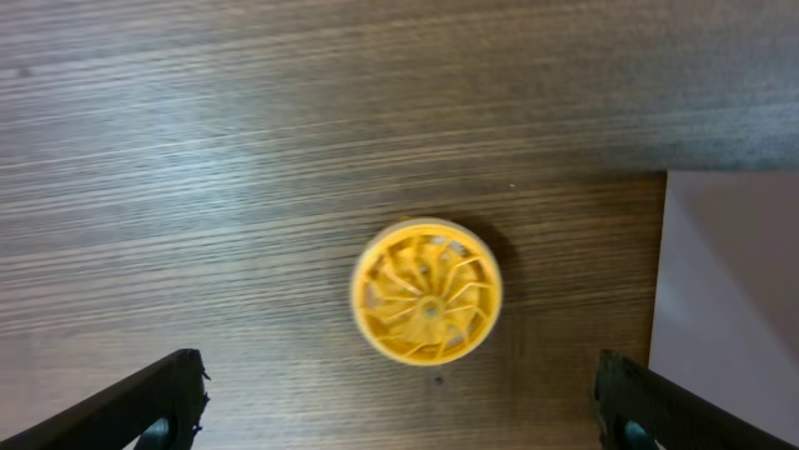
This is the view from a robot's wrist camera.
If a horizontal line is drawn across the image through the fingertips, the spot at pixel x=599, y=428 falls below it.
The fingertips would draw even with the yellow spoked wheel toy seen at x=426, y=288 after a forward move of 1.7in.
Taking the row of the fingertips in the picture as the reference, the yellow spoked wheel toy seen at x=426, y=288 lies above it.
